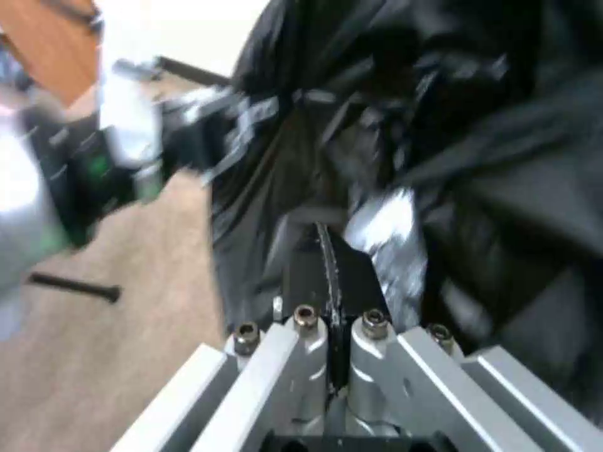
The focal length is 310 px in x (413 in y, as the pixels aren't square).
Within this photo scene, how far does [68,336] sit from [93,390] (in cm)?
17.6

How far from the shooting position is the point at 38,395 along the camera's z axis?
2.477 feet

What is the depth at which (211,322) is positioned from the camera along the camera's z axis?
0.684m

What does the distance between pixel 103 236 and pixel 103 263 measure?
8.4 centimetres

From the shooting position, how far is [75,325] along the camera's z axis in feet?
2.685

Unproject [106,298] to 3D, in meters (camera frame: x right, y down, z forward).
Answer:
(-0.519, 0.143, 0.803)

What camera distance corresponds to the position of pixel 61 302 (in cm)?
86.6

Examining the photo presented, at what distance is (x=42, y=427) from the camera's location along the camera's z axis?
2.341ft

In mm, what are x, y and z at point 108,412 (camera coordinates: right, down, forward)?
(-434, 312, 677)

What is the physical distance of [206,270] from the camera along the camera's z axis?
76.0cm

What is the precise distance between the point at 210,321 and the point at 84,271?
49.2cm

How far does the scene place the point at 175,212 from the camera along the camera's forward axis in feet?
2.909

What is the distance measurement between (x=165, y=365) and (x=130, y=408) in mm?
99

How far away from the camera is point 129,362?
715 millimetres
